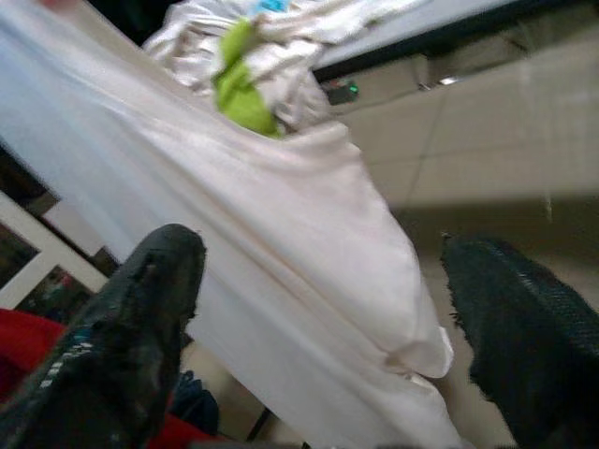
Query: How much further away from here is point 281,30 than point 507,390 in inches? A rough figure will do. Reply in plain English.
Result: The depth of point 281,30 exceeds that of point 507,390 by 17 inches.
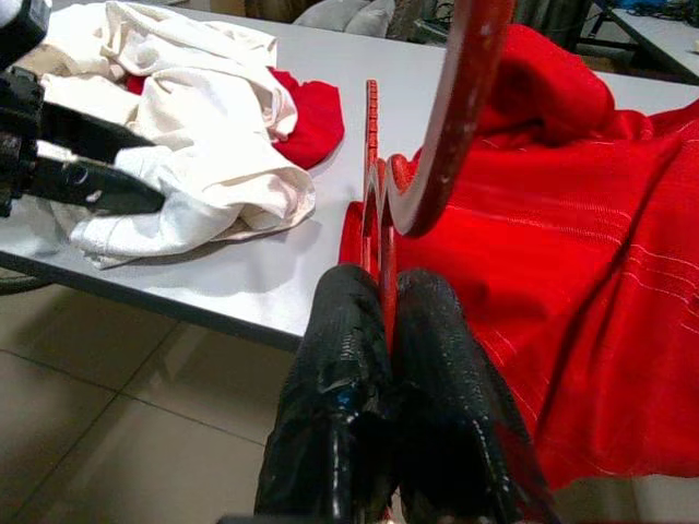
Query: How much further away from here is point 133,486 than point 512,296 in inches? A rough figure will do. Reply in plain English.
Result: The depth of point 133,486 exceeds that of point 512,296 by 26 inches.
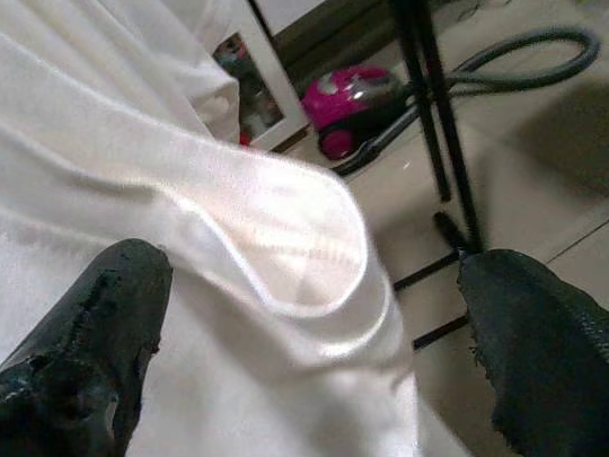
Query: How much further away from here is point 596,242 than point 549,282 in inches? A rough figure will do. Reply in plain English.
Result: The depth of point 596,242 exceeds that of point 549,282 by 32 inches.
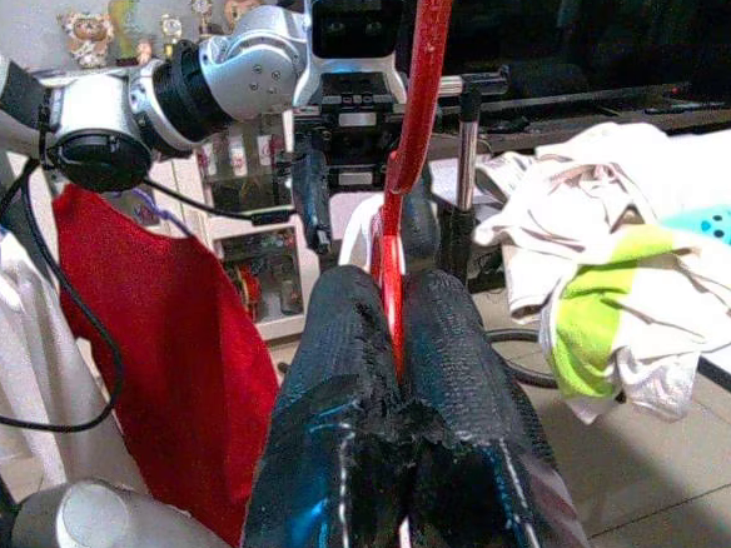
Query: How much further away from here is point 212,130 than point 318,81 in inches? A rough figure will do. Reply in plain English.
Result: The depth of point 212,130 exceeds that of point 318,81 by 3 inches.
